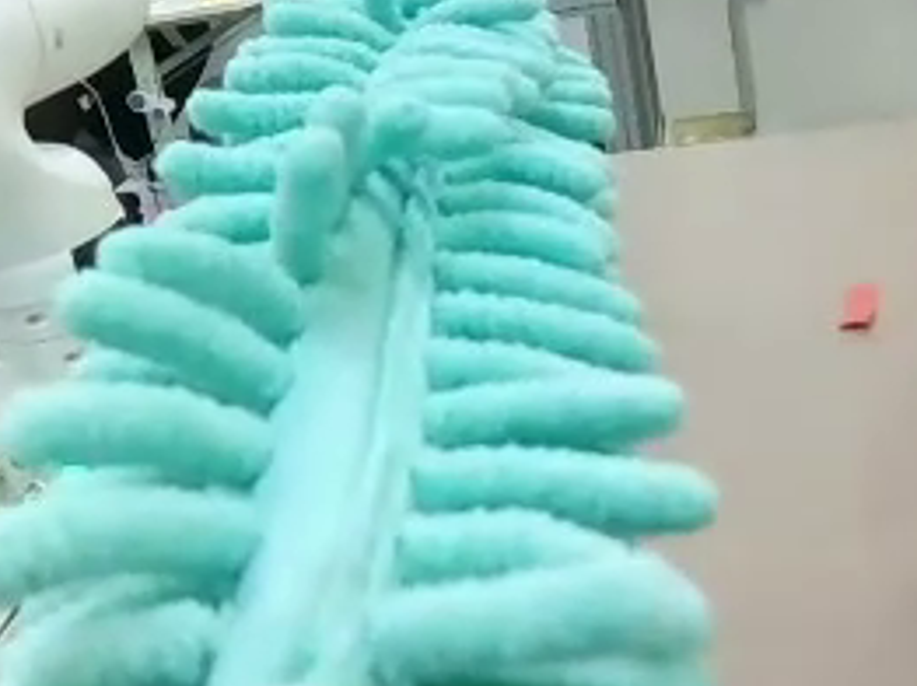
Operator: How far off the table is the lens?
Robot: 31.8 centimetres
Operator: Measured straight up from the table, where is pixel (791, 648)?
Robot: 0.0 centimetres
